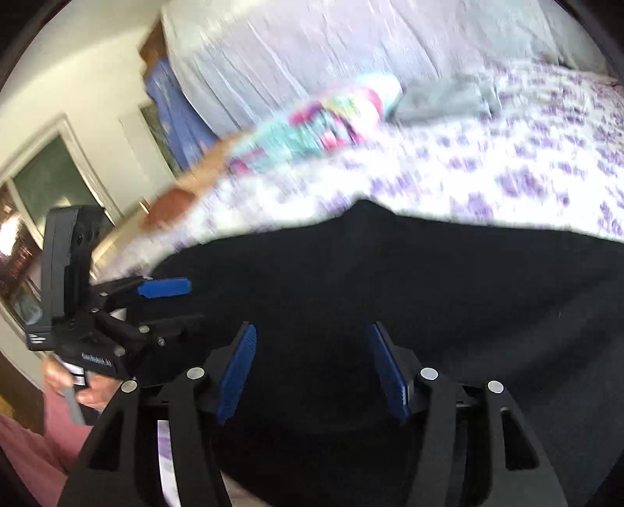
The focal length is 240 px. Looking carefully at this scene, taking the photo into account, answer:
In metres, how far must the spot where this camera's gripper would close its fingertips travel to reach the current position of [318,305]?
0.04

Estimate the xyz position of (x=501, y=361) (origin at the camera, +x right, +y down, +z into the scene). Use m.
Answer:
(0.095, 0.049, 0.086)

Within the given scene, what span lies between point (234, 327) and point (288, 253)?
8.0 centimetres

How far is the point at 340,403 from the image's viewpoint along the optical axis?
114 mm

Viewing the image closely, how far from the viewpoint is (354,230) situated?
0.671 ft

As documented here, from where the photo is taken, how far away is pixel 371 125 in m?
0.43

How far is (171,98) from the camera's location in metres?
1.03

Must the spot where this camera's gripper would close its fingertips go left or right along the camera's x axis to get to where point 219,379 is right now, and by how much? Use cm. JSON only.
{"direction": "left", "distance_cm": 3.3}

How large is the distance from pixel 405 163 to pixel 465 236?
0.645 feet

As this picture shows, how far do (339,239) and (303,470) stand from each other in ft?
0.57

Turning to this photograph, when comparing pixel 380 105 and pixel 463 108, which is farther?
pixel 380 105

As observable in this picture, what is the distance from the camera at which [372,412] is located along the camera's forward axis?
104 millimetres

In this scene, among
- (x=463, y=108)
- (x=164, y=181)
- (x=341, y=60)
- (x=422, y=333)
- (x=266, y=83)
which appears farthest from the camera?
(x=164, y=181)

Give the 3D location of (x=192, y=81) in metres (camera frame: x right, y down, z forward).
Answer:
(-0.567, -0.864, 0.767)

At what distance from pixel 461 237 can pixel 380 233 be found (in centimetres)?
6.8

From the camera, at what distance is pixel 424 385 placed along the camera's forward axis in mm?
65

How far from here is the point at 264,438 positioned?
110mm

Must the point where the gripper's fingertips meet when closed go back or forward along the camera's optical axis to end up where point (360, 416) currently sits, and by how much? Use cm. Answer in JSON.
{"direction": "back", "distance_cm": 2.4}

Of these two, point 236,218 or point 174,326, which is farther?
point 236,218

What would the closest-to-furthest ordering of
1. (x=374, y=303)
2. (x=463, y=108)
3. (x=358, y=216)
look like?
(x=374, y=303), (x=358, y=216), (x=463, y=108)

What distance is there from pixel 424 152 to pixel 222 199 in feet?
1.40

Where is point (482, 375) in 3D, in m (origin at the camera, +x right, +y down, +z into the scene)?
(0.084, 0.055, 0.088)

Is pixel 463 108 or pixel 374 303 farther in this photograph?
pixel 463 108

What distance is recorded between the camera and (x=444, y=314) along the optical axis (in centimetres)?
12.1

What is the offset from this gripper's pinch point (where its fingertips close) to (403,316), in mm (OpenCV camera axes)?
(53, -6, 6)

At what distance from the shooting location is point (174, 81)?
928mm

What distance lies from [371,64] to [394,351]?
0.85 metres
